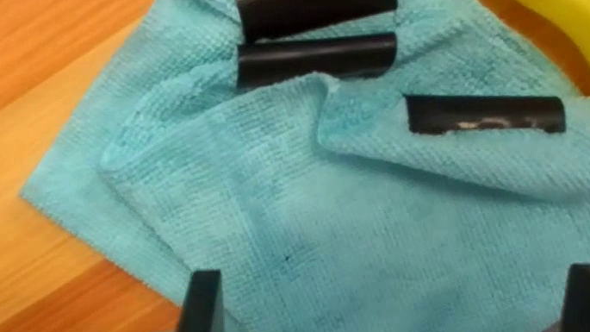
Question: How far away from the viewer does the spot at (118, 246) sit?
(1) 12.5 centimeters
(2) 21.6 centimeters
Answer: (2)

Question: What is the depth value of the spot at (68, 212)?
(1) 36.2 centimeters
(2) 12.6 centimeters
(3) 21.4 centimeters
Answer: (3)

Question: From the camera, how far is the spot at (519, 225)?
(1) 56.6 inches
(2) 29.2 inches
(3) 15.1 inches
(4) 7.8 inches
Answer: (4)

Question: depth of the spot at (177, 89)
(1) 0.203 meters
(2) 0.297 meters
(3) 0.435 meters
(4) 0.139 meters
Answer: (1)

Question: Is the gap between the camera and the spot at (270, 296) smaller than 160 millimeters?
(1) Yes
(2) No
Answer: (2)

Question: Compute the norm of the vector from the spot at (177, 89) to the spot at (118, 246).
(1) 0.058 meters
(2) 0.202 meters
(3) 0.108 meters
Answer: (1)

